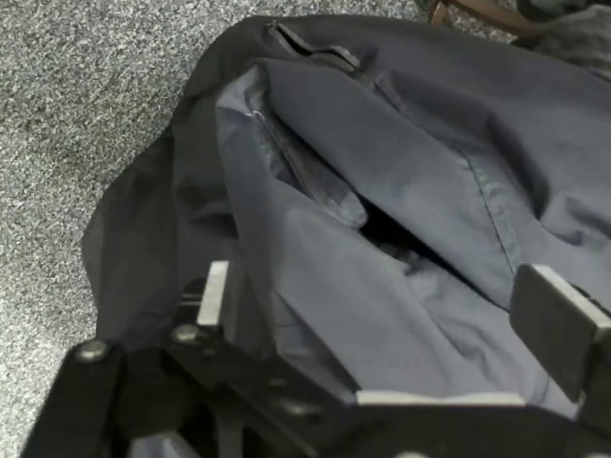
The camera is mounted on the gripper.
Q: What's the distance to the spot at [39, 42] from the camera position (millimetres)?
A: 798 mm
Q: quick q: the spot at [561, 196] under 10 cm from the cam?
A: No
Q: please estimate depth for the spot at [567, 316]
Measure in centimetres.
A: 13.4 cm
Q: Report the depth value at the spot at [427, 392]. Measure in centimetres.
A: 26.0 cm
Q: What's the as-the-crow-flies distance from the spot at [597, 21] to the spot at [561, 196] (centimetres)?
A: 15.2 cm
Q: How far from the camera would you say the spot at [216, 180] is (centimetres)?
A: 45.3 cm
